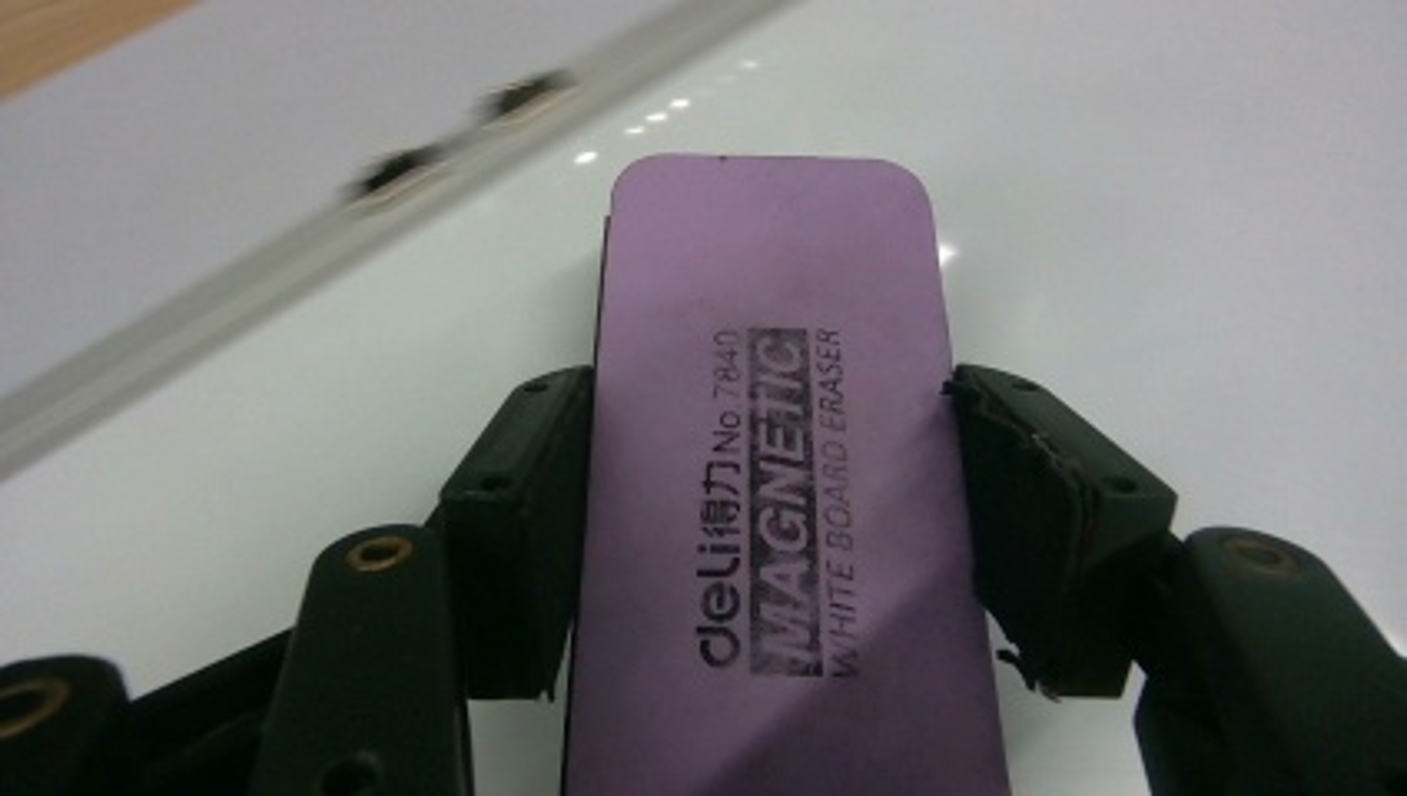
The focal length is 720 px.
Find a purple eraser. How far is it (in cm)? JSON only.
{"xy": [784, 661], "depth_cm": 7.7}
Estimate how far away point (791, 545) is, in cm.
8.2
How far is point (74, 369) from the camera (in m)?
0.14
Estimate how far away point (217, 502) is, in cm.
13.2
